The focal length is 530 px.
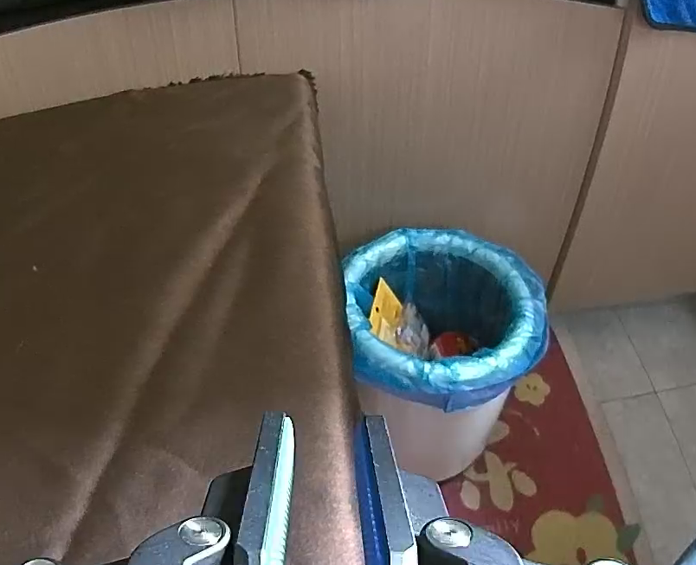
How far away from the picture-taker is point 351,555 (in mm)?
192

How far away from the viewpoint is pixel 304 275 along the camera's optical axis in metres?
0.302

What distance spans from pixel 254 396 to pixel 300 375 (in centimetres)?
2.5

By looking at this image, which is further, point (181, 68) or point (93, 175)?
point (181, 68)

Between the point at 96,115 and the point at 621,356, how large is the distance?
2.949 ft

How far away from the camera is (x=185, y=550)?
7.2cm

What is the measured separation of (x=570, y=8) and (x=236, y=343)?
19.44 inches

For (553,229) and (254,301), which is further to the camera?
(553,229)

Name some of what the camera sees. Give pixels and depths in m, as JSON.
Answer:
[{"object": "tablecloth", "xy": [41, 329], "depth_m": 0.263}]

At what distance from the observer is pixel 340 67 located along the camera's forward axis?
51.8cm

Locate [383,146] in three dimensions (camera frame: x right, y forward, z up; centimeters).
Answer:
(4.2, 59.1, 15.4)

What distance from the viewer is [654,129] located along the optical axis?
58.8cm

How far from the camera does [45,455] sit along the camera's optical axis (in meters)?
0.208

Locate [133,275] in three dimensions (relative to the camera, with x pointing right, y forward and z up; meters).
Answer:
(-0.126, 0.295, 0.004)

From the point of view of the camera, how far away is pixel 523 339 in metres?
0.542

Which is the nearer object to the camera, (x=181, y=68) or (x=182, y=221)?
(x=182, y=221)

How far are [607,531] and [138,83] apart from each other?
83.5 cm

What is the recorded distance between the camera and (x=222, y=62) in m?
0.497
